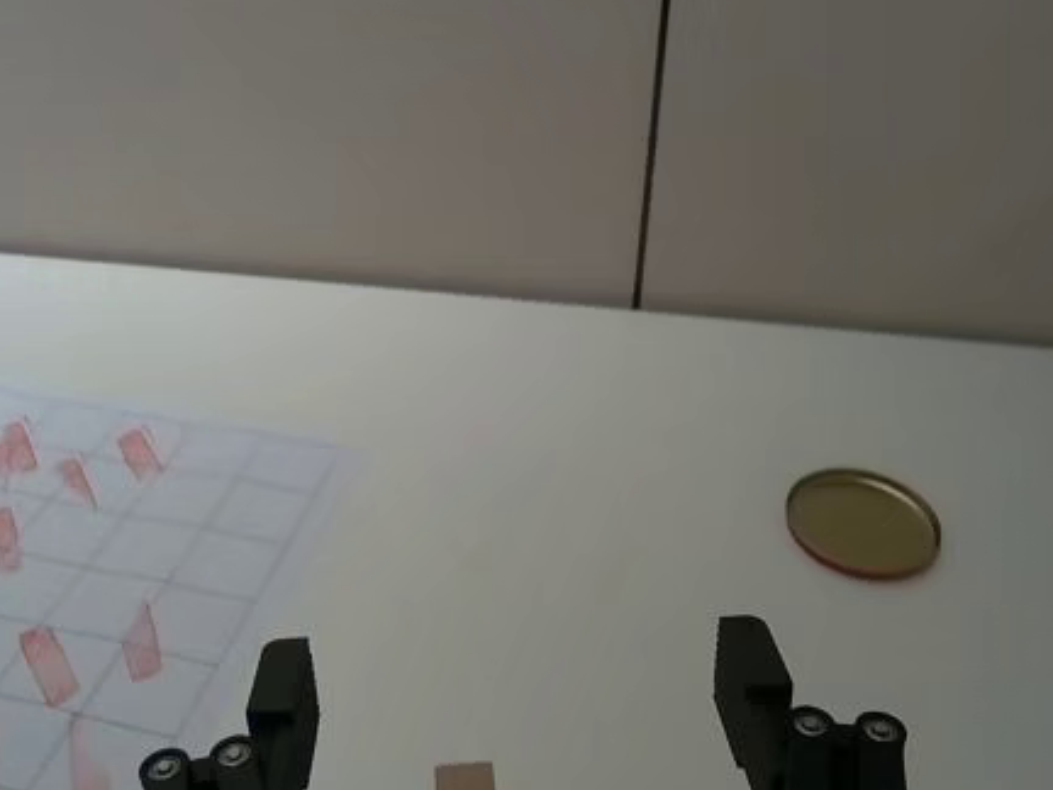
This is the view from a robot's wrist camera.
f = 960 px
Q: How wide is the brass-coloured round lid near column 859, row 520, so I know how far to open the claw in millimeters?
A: 64 mm
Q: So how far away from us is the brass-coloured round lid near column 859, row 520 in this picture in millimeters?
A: 414 mm
